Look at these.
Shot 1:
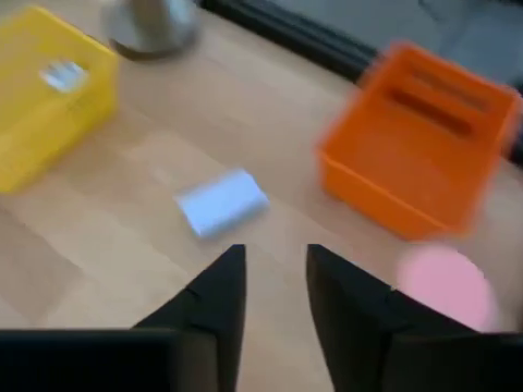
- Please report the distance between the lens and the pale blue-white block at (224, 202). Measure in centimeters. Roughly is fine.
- ~28 centimetres
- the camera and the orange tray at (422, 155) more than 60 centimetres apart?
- no
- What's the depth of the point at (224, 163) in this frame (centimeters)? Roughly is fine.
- ~32 centimetres
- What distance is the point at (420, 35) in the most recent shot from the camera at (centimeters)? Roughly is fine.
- ~141 centimetres
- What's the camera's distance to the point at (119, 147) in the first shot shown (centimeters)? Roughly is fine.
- ~32 centimetres
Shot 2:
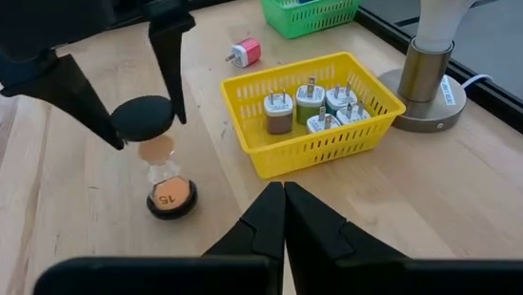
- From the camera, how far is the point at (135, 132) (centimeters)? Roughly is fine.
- ~21 centimetres
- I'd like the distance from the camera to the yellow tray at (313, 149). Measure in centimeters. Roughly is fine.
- ~29 centimetres
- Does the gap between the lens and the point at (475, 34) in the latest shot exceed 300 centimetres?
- no
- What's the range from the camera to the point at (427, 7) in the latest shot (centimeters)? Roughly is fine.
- ~27 centimetres
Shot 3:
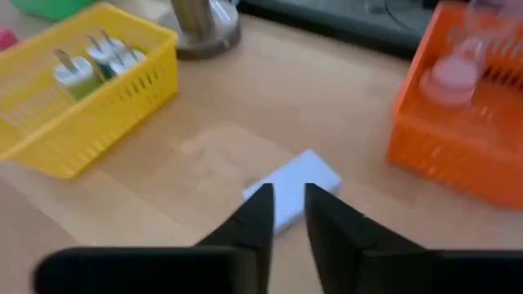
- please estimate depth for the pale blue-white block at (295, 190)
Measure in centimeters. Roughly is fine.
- ~19 centimetres
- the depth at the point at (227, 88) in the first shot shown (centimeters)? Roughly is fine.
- ~36 centimetres
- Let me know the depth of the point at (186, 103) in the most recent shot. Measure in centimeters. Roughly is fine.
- ~27 centimetres
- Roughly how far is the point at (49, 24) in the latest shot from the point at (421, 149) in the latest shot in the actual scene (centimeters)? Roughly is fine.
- ~50 centimetres
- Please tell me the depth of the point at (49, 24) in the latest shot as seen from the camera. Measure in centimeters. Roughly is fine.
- ~39 centimetres
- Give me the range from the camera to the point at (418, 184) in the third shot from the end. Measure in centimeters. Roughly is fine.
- ~32 centimetres
